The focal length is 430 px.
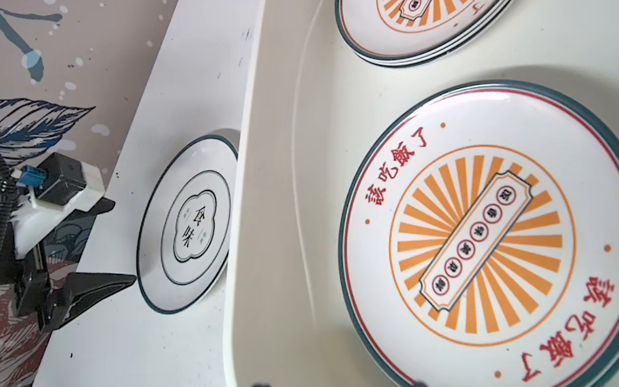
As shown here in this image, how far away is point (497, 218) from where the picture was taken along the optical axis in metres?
0.249

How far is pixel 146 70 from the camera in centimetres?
75.8

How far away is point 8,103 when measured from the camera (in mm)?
633

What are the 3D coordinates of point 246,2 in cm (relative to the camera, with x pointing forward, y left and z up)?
(55.5, 8.1, 23.7)

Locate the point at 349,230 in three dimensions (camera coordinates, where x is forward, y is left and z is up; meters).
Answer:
(0.309, -0.029, -0.024)

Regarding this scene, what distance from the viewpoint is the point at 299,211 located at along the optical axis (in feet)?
1.095

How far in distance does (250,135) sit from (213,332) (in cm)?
19.8

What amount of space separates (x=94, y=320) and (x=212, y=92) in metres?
0.306

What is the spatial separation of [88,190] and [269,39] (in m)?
0.204

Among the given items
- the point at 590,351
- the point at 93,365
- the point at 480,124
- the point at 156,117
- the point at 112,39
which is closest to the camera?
the point at 590,351

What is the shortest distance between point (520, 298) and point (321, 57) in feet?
0.811

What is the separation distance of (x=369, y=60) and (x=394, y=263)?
0.153m

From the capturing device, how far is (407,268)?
282 mm

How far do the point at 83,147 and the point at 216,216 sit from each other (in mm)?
368

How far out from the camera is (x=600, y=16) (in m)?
0.250

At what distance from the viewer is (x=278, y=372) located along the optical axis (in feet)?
0.923

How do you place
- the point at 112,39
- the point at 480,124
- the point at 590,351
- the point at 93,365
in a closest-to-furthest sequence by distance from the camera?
1. the point at 590,351
2. the point at 480,124
3. the point at 93,365
4. the point at 112,39

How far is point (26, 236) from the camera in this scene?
0.401 metres

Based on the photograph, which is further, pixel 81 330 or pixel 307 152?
pixel 81 330

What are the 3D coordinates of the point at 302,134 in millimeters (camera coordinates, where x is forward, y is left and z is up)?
(349, 5, 46)

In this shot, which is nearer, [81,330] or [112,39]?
[81,330]

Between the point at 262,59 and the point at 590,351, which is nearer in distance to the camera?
the point at 590,351

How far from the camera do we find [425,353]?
0.844ft
